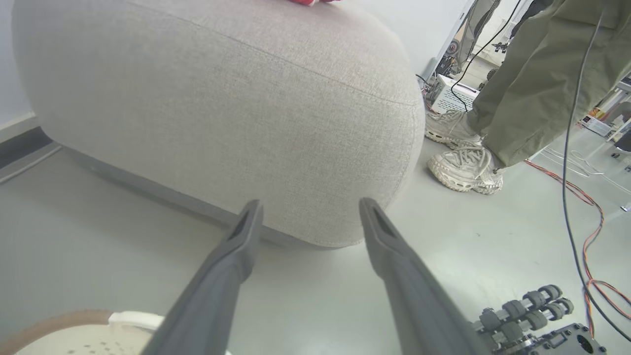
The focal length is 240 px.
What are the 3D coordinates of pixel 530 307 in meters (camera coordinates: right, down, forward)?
(0.269, 0.151, 0.289)

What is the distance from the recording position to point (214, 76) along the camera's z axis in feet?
0.794

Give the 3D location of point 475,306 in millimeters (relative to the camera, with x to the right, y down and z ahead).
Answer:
(337, 254, 501)

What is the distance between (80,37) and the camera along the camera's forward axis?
9.53 inches

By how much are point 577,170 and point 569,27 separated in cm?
153.9

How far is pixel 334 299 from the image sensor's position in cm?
42.6

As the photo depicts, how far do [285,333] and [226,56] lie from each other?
378mm

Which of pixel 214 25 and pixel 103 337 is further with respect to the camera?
pixel 214 25

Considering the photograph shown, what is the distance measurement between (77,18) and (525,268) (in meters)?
1.010

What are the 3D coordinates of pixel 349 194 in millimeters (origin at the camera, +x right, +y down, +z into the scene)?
(39, 7, 287)

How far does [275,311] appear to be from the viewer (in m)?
0.380

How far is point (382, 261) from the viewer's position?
7.9 centimetres

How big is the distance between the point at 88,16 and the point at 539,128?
0.951 meters

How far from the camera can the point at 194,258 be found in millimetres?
399

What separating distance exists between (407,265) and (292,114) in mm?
210

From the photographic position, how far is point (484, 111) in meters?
0.890

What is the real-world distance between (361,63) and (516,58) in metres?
0.801

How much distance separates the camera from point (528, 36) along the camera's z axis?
2.253 ft

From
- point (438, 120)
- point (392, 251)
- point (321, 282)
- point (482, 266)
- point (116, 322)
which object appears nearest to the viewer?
point (392, 251)

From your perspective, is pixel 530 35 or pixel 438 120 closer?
pixel 530 35

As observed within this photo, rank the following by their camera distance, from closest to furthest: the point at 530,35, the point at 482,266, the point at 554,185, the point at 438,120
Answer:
the point at 482,266
the point at 530,35
the point at 438,120
the point at 554,185

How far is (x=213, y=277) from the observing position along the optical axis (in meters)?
0.071
